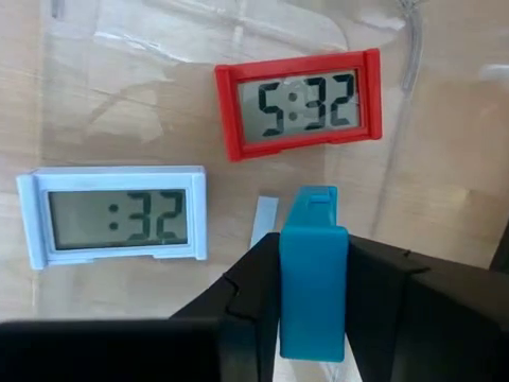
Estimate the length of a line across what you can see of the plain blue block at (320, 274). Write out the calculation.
Actual span ~ 1.6 cm
Edges: (280, 274), (346, 274)
Span in the image = 346 - 280 = 66 px
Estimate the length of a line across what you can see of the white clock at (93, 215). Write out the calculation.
Actual span ~ 6.2 cm
Edges: (22, 220), (205, 208)
Span in the image = sqrt((205 - 22)**2 + (220 - 208)**2) = 183 px
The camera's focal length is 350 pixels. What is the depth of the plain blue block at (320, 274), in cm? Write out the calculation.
Distance = focal length * actual span / span in the image = 350 * 1.6 / 66 = 8.5 cm
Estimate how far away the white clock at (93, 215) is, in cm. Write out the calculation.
Distance = focal length * actual span / span in the image = 350 * 6.2 / 183 = 11.9 cm
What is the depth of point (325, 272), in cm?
8.2
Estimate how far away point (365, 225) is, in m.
0.17
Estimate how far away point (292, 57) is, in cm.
12.7
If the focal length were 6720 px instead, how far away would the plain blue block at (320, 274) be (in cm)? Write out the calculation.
Distance = focal length * actual span / span in the image = 6720 * 1.6 / 66 = 162.9 cm
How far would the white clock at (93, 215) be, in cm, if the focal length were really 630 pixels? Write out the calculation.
Distance = focal length * actual span / span in the image = 630 * 6.2 / 183 = 21.3 cm
